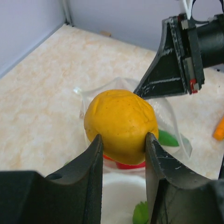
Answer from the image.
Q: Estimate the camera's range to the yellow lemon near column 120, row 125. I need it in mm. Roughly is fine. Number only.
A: 140
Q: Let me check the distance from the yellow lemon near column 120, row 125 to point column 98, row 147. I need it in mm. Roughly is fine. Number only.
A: 31
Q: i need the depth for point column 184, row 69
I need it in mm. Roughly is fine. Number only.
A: 252
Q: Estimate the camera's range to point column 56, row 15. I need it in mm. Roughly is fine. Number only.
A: 839
